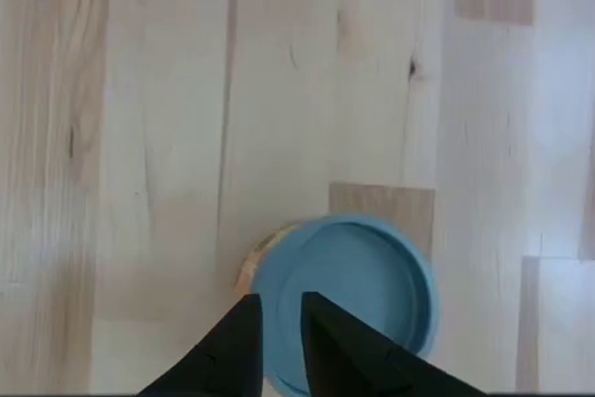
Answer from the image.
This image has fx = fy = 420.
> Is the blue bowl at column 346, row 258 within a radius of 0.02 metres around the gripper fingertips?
no
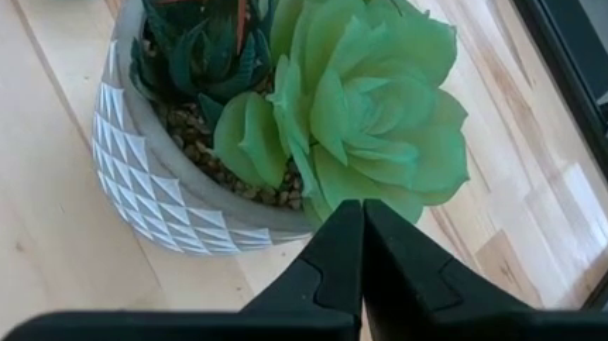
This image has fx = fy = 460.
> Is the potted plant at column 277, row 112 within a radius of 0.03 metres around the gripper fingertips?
no
